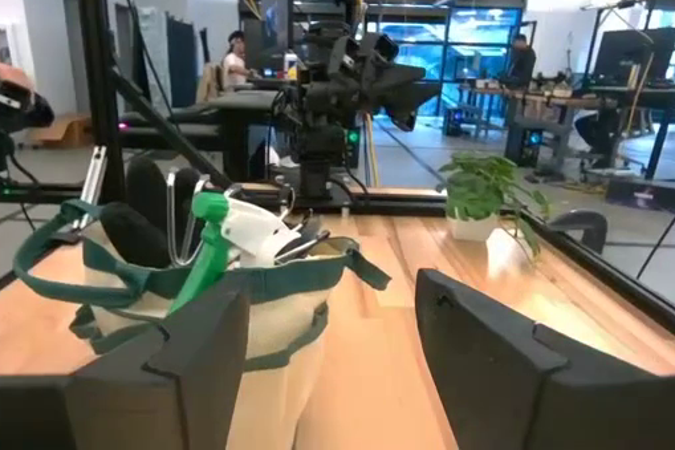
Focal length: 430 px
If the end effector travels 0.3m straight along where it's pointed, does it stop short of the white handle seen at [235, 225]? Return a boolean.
False
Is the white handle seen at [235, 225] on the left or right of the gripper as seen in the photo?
left
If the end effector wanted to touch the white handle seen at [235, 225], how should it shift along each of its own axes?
Left: 0.043m, down: 0.033m, forward: 0.123m
